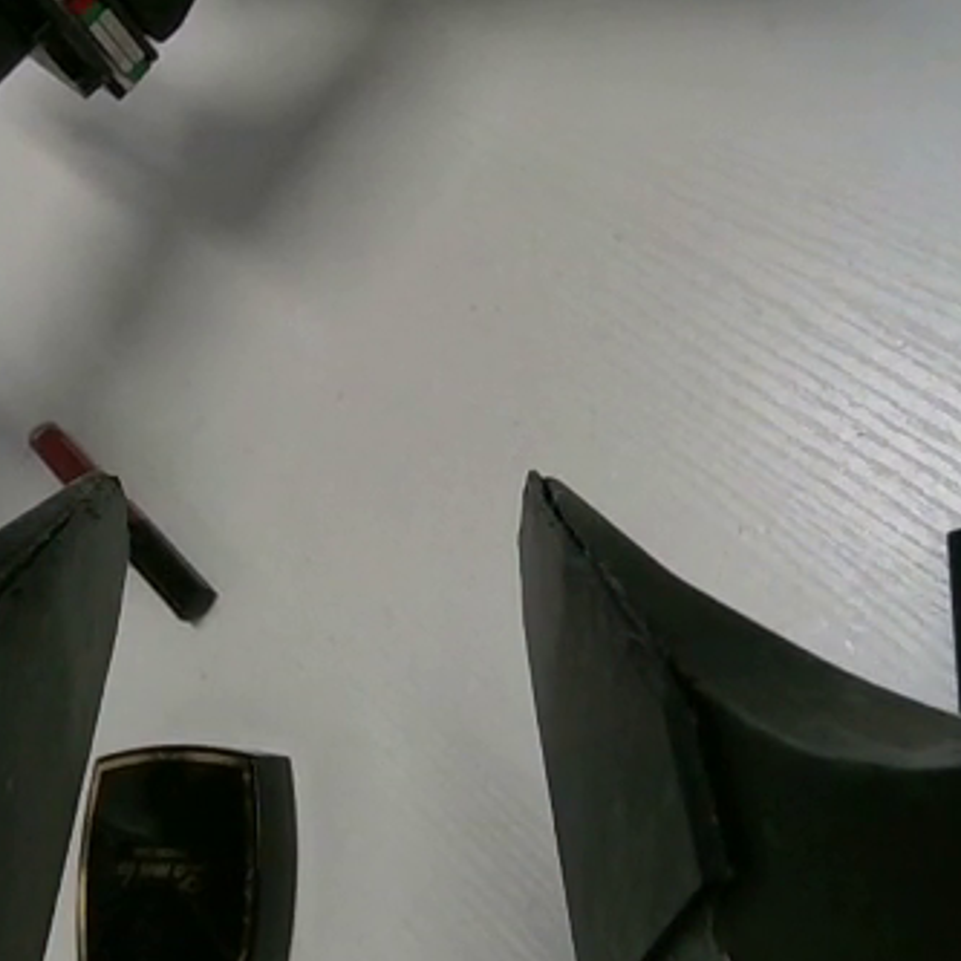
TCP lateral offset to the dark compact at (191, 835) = 0.04 metres to the left
